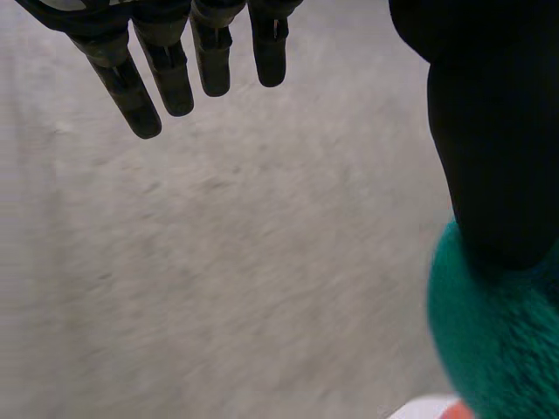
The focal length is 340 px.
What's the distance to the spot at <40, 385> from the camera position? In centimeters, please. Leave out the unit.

45.1

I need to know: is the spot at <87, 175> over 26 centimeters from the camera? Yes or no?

Yes.

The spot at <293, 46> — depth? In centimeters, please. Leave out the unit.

102.7

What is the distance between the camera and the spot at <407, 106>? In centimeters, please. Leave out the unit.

126.5

